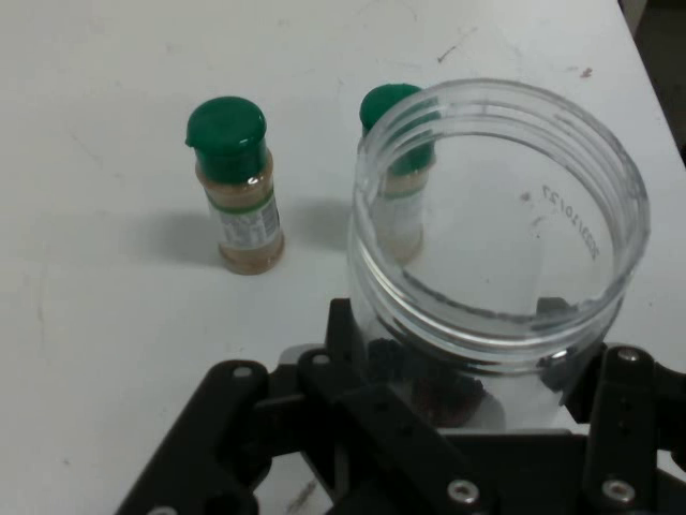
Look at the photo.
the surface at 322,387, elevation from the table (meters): 0.188
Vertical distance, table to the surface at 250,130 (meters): 0.101
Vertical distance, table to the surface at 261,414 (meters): 0.183
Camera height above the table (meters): 0.312
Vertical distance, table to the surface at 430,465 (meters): 0.212
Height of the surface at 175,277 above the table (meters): 0.000
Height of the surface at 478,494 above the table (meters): 0.218
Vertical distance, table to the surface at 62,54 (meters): 0.000
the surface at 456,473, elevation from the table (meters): 0.214
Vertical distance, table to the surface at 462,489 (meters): 0.214
